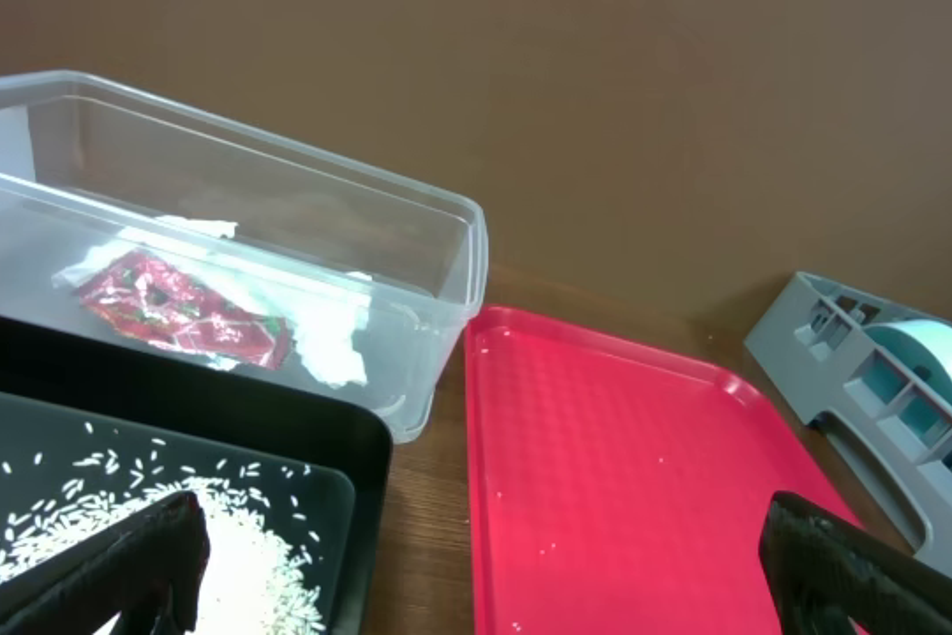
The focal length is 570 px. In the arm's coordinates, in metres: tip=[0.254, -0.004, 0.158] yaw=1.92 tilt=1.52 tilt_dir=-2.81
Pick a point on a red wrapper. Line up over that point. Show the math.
Red wrapper: pixel (157, 306)
Going straight down, the gripper lands: below the image
Offset right in the image ≈ -0.152 m
Offset up in the image ≈ 0.215 m
Image right, in the arm's axes = (cos(yaw), sin(yaw)) = (cos(1.92), sin(1.92)) = (-0.342, 0.940)
Image up, in the arm's axes = (-sin(yaw), cos(yaw)) = (-0.940, -0.342)
Move = offset right * image right + offset up * image up = -0.152 * (-0.342, 0.940) + 0.215 * (-0.940, -0.342) = (-0.150, -0.216) m
New position = tip + move = (0.254, -0.004) + (-0.150, -0.216) = (0.104, -0.220) m
Distance to move = sqrt((-0.150)^2 + (-0.216)^2) = 0.263 m
Lined up before the move (within 0.02 m)? 0.263 >= 0.02, so no
